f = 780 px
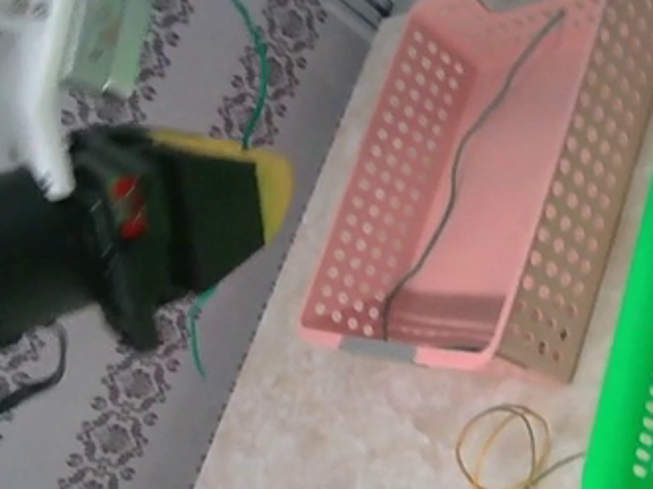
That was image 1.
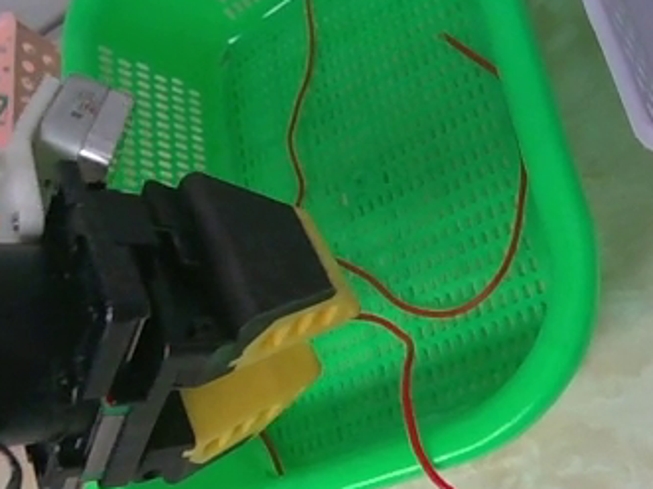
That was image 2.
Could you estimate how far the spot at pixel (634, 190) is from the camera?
Maybe 34.9 centimetres.
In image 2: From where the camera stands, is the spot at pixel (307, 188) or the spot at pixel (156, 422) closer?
The spot at pixel (156, 422).
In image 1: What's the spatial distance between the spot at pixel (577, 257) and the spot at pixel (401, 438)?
Somewhere around 20.3 centimetres.
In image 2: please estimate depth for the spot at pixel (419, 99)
44.0 centimetres or so.
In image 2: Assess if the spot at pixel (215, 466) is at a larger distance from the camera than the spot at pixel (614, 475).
yes
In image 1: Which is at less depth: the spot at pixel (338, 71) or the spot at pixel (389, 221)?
Closer: the spot at pixel (389, 221)
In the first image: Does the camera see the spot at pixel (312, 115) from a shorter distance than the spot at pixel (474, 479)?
no
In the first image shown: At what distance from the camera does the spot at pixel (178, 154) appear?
Roughly 30.2 centimetres.
